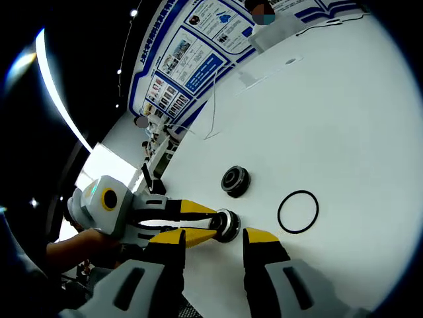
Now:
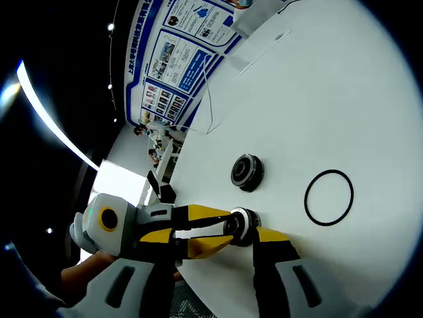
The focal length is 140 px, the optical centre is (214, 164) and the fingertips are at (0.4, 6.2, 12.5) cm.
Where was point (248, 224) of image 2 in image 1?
[230, 224]
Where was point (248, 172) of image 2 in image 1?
[236, 181]
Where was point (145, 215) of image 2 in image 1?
[140, 202]
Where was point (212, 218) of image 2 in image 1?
[200, 214]
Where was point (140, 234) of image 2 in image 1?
[135, 219]
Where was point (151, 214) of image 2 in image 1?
[146, 202]
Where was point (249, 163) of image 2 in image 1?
[238, 174]
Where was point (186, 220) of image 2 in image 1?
[178, 212]
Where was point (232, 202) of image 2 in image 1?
[219, 203]
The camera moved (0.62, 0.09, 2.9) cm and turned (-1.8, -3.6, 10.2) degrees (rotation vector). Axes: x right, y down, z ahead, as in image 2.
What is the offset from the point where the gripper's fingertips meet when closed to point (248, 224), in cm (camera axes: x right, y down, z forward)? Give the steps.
Same point in image 1: (230, 224)
Lens distortion: too large to triangulate
Estimated depth: about 12.0 cm
Right of the camera: about 3.2 cm
Down from the camera: about 5.7 cm
Offset = (right, down, depth) - fingertips = (3.2, 5.7, 12.0) - (0.4, 6.2, 12.5) = (2.8, -0.5, -0.5) cm
Between the fingers? maybe
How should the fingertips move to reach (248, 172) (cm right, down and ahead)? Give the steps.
Same point in image 1: (236, 181)
Lens distortion: small
With the camera's turn undone = (236, 181) rotated by (1.8, 3.6, -10.2) degrees = (247, 172)
Shift in x = 247 - 248 = -1 px, too small to triangulate
Estimated depth: about 15.3 cm
Right of the camera = (x - centre x) * depth / focal length = (248 - 214) * 15.3 / 140 = 3.7 cm
Down from the camera = (y - centre y) * depth / focal length = (172 - 164) * 15.3 / 140 = 0.9 cm
Offset = (right, down, depth) - fingertips = (3.7, 0.9, 15.3) - (0.4, 6.2, 12.5) = (3.3, -5.3, 2.8) cm
Between the fingers? no
